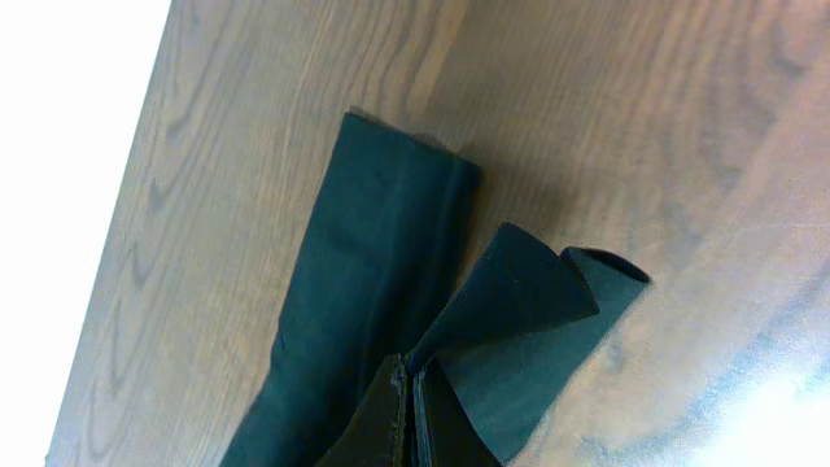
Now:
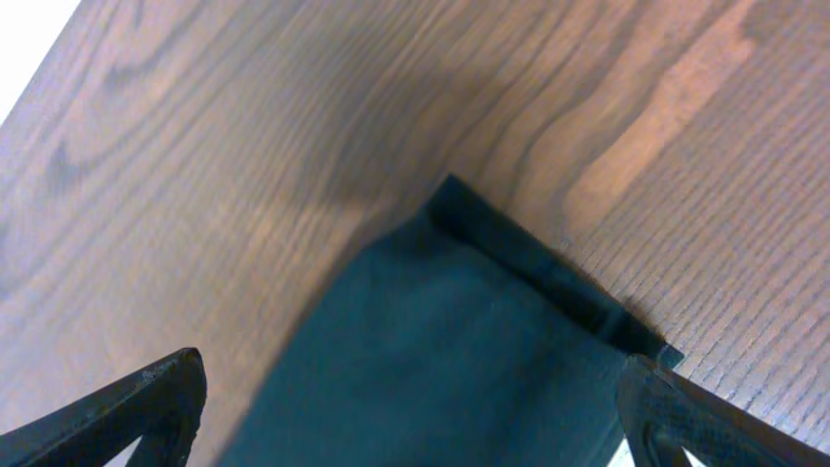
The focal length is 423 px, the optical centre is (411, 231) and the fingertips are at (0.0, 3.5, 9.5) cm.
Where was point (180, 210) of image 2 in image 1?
[219, 195]
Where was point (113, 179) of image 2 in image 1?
[182, 191]
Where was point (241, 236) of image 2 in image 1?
[252, 196]
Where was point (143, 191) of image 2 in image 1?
[198, 191]
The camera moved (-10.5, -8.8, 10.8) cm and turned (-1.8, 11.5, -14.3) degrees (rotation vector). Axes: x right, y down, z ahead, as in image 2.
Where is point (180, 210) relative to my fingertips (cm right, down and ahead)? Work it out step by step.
Match in image 1: (219, 195)
Lens distortion: small
With the camera's turn undone = (219, 195) rotated by (1.8, -11.5, 14.3) degrees = (124, 113)
Shift in y = 113 - 210 = -97 px
Pixels from centre = 113 - 231 = -118 px
Depth = (focal length × move down - pixels from centre × move ahead) / shift = (423 × (-8.8) - (-118) × 10.8) / (-97) = (-3722.4 - (-1274.4)) / (-97) = -2448 / (-97) = 25.2 cm
Right of the camera = (x - centre x) × depth / focal length = (180 - 411) × 25.2 / 423 = -13.8 cm
Down from the camera = (y - centre y) × depth / focal length = (210 - 231) × 25.2 / 423 = -1.3 cm
Offset = (right, down, depth) - fingertips = (-13.8, -1.3, 25.2) - (0.0, 3.5, 9.5) = (-13.8, -4.8, 15.7) cm
Between the fingers? no
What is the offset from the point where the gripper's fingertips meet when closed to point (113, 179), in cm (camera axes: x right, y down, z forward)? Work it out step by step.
Match in image 1: (182, 191)
Lens distortion: small
With the camera's turn undone = (182, 191) rotated by (1.8, -11.5, 14.3) degrees = (79, 96)
Shift in y = 96 - 179 = -83 px
Pixels from centre = 96 - 231 = -135 px
Depth = (focal length × move down - pixels from centre × move ahead) / shift = (423 × (-8.8) - (-135) × 10.8) / (-83) = (-3722.4 - (-1458)) / (-83) = -2264.4 / (-83) = 27.3 cm
Right of the camera ≈ -19.5 cm
Down from the camera ≈ -3.4 cm
Offset = (right, down, depth) - fingertips = (-19.5, -3.4, 27.3) - (0.0, 3.5, 9.5) = (-19.5, -6.9, 17.8) cm
Between the fingers? no
